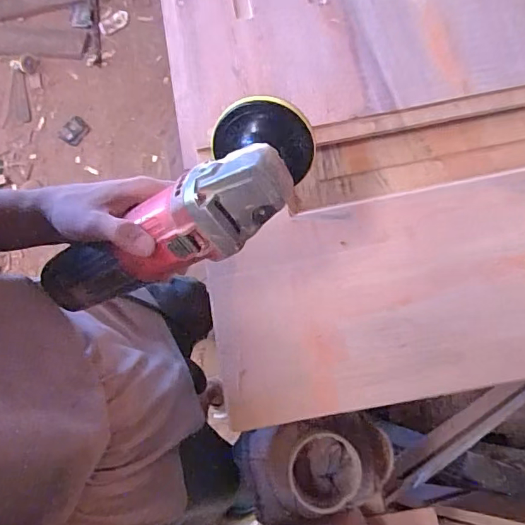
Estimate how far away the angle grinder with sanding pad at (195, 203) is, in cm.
37.0
